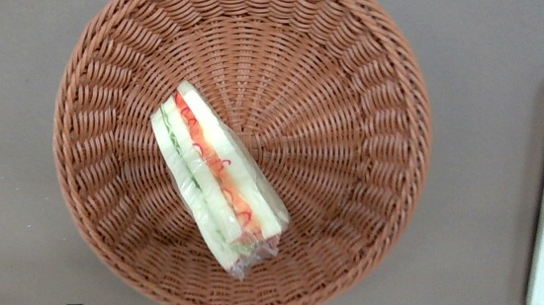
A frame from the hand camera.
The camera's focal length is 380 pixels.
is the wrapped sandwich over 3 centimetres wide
yes
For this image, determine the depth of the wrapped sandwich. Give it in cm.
24.7
